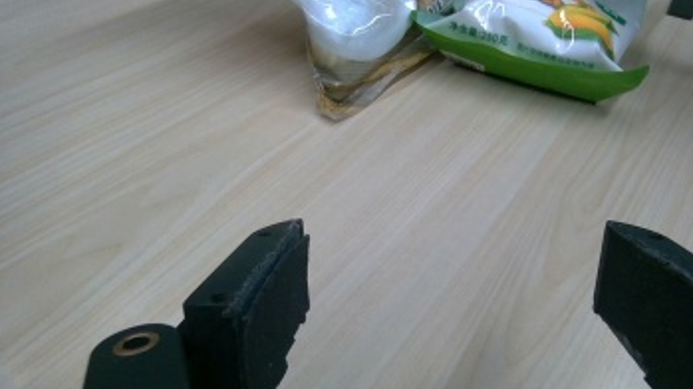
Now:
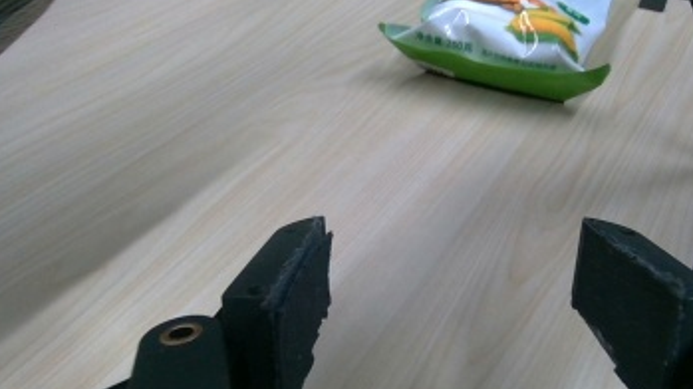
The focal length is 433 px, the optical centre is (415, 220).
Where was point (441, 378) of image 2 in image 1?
[478, 378]
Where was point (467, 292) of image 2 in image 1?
[503, 290]
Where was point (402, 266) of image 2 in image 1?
[434, 260]
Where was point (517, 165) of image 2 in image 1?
[550, 163]
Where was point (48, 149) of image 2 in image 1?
[61, 121]
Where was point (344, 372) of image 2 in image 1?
[375, 367]
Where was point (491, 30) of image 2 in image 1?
[529, 24]
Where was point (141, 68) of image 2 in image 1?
[160, 44]
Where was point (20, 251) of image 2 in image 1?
[30, 223]
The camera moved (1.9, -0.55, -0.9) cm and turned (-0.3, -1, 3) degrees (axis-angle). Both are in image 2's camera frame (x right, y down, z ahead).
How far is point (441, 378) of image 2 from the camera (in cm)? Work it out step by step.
In image 1: (478, 378)
Lens distortion: small
Corrected for the turn = (478, 378) rotated by (0.3, 1, -3) degrees = (494, 372)
Shift in x = 494 − 441 = 53 px
Pixels from centre = 494 − 415 = 79 px
Depth = (focal length × move right − pixels from centre × move ahead) ÷ shift = (433 × 1.9 − 79 × (-0.9)) ÷ 53 = (822.7 − (-71.1)) ÷ 53 = 893.8 ÷ 53 = 16.9 cm
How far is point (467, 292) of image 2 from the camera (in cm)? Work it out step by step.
In image 1: (503, 290)
Lens distortion: small
Corrected for the turn = (503, 290) rotated by (0.3, 1, -3) degrees = (514, 283)
Shift in x = 514 − 467 = 47 px
Pixels from centre = 514 − 415 = 99 px
Depth = (focal length × move right − pixels from centre × move ahead) ÷ shift = (433 × 1.9 − 99 × (-0.9)) ÷ 47 = (822.7 − (-89.1)) ÷ 47 = 911.8 ÷ 47 = 19.4 cm
